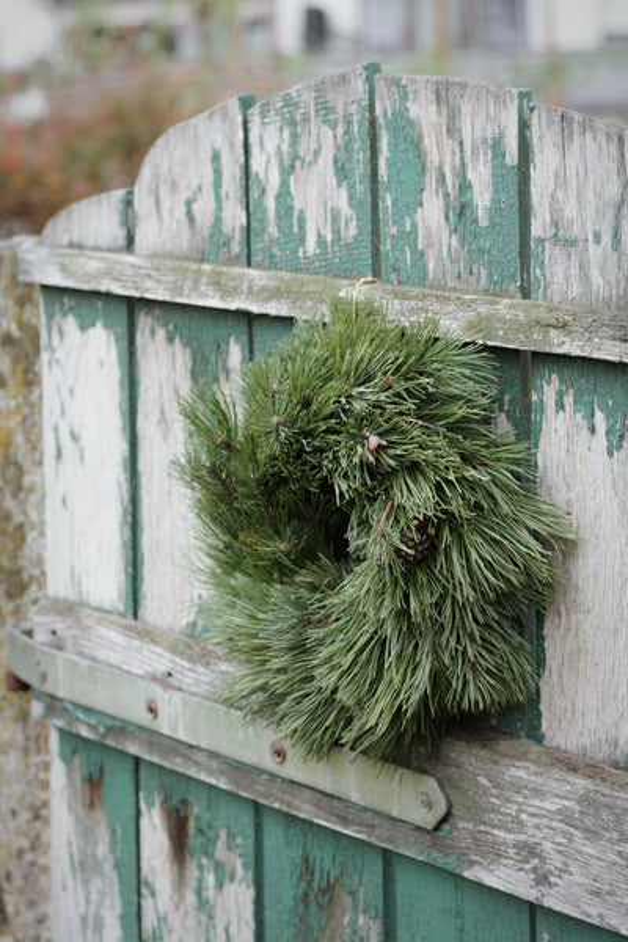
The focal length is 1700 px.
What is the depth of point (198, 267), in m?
1.473
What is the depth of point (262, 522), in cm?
133.8
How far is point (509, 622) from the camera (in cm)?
128.2
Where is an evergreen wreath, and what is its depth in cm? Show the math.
Location: (368, 534)
Endpoints: (336, 308), (399, 760)
Apparent size = √((399 - 336)² + (760 - 308)²) = 456 px
Actual size ≈ 34.0 cm
Distance from the camera = focal length × actual size / apparent size = 1700 × 34.0 / 456 = 126.8 cm
